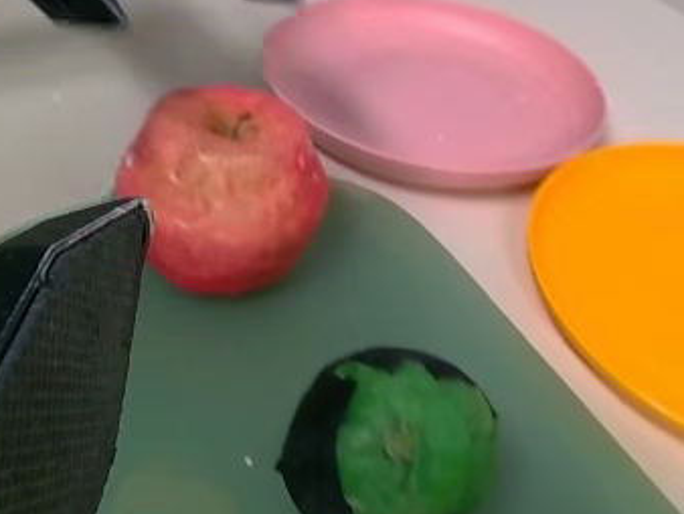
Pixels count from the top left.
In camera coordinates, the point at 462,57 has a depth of 49.5 centimetres.
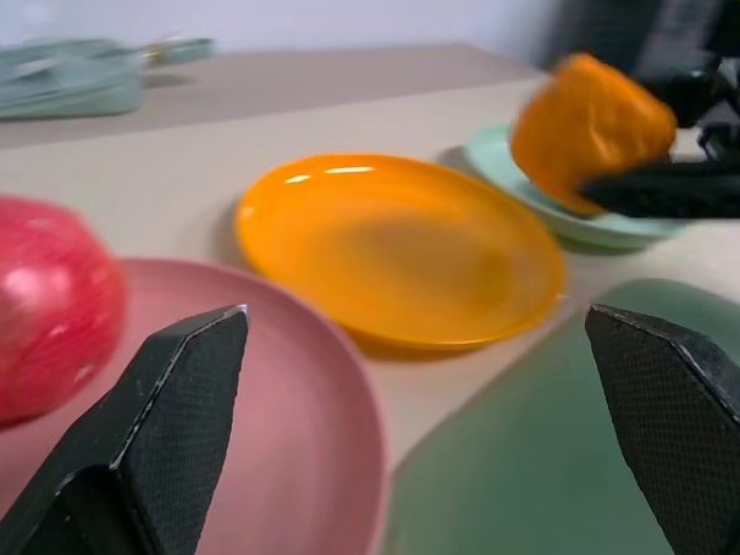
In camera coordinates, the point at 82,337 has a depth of 16.5 centimetres.
